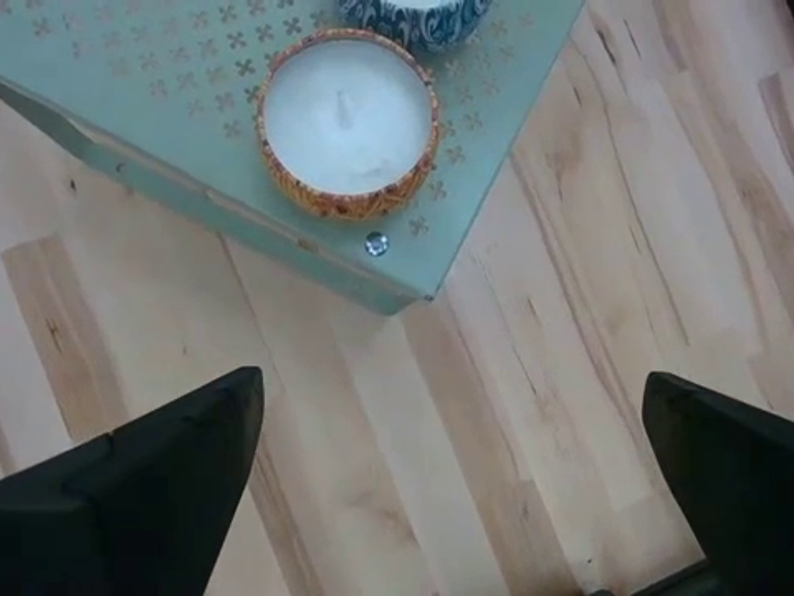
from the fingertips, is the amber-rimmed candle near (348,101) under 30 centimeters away yes
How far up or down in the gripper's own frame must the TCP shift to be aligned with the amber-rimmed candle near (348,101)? 5.5 centimeters up
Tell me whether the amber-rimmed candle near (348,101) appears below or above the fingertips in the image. above
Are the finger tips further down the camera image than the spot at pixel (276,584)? no
